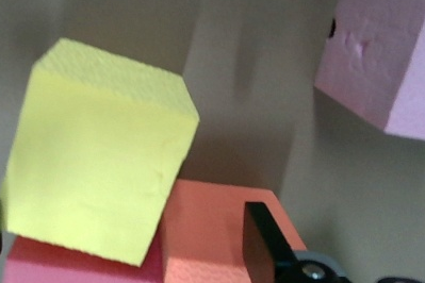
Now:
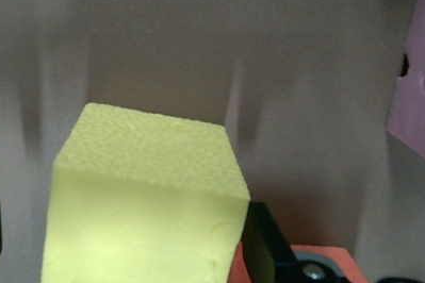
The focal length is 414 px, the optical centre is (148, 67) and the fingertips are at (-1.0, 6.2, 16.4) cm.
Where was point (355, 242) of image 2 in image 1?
[280, 186]
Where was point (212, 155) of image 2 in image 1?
[170, 90]
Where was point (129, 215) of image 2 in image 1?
[94, 123]
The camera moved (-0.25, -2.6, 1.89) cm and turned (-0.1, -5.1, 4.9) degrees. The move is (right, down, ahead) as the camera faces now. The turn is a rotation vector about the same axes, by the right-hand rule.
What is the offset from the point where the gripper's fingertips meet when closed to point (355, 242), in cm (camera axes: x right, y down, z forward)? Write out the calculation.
Same point in image 1: (280, 186)
Lens distortion: small
With the camera's turn undone = (280, 186) rotated by (0.1, 5.1, -4.9) degrees = (332, 176)
Shift in y = 176 - 242 = -66 px
Pixels from centre = 176 - 67 = 109 px
Depth = (focal length * move down - pixels from centre * move ahead) / shift = (414 * (-2.6) - 109 * 1.89) / (-66) = (-1076.4 - 206.01) / (-66) = -1282.41 / (-66) = 19.4 cm
Right of the camera ≈ 9.8 cm
Down from the camera ≈ 8.3 cm
From the fingertips = (right, down, depth) - fingertips = (9.8, 8.3, 19.4) - (-1.0, 6.2, 16.4) = (10.8, 2.1, 3.0) cm
Would the fingertips close on that exact spot? no
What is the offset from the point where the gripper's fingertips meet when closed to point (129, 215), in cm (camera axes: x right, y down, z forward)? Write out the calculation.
Same point in image 1: (94, 123)
Lens distortion: small
With the camera's turn undone = (94, 123) rotated by (0.1, 5.1, -4.9) degrees = (136, 125)
Shift in y = 125 - 215 = -90 px
Pixels from centre = 125 - 67 = 58 px
Depth = (focal length * move down - pixels from centre * move ahead) / shift = (414 * (-2.6) - 58 * 1.89) / (-90) = (-1076.4 - 109.62) / (-90) = -1186.02 / (-90) = 13.2 cm
Right of the camera = (x - centre x) * depth / focal length = (129 - 148) * 13.2 / 414 = -0.6 cm
Down from the camera = (y - centre y) * depth / focal length = (215 - 67) * 13.2 / 414 = 4.7 cm
From the fingertips = (right, down, depth) - fingertips = (-0.6, 4.7, 13.2) - (-1.0, 6.2, 16.4) = (0.4, -1.5, -3.2) cm
Would the fingertips close on that exact spot? maybe
